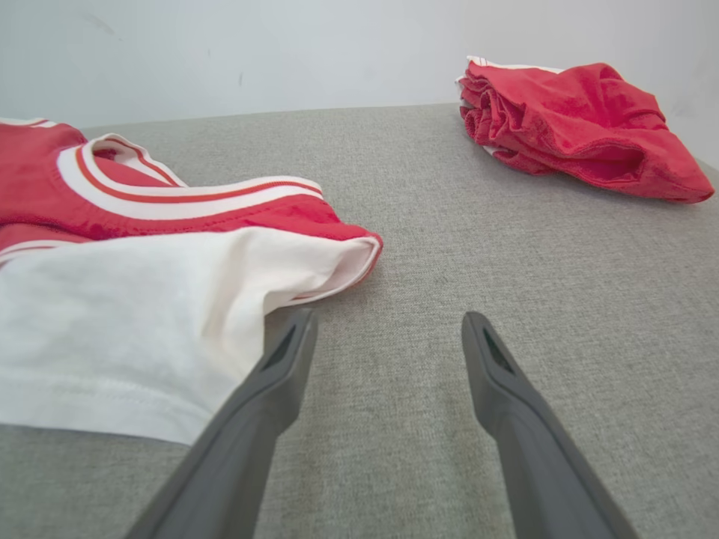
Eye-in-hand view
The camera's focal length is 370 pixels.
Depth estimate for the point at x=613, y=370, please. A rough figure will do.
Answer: about 0.14 m
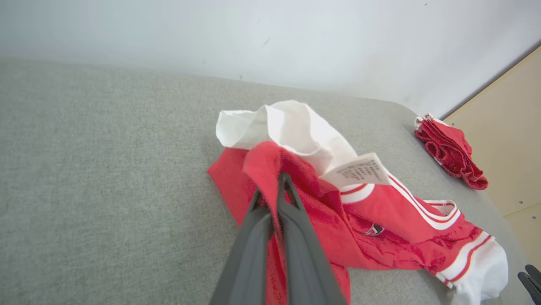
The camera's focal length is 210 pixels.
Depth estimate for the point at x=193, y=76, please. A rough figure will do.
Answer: about 0.27 m
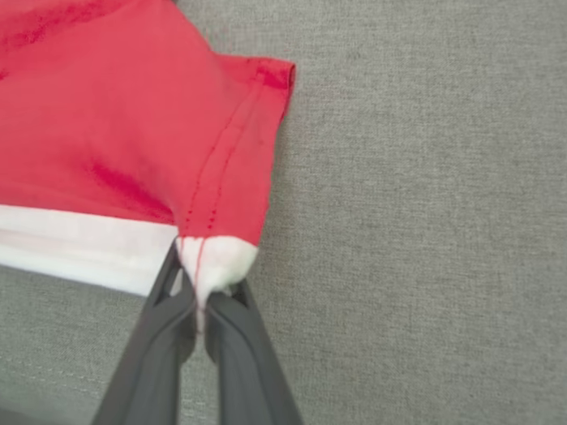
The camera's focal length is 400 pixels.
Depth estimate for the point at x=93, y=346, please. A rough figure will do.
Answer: about 0.17 m
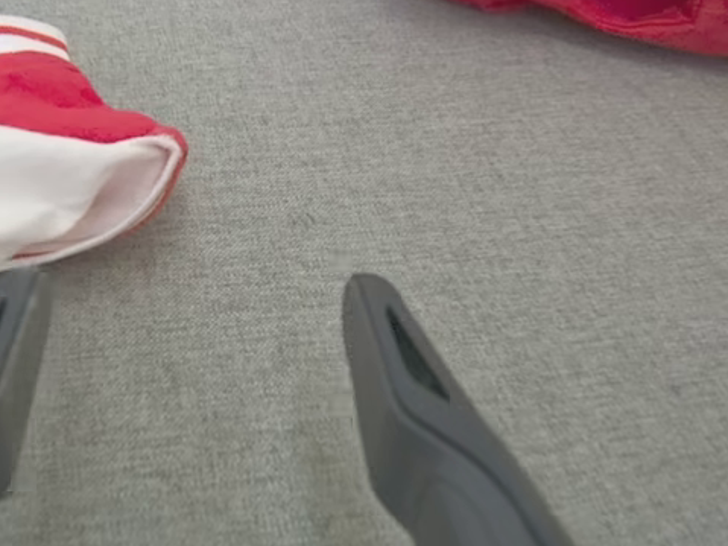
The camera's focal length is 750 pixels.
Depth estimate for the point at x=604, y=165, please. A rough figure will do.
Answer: about 0.22 m
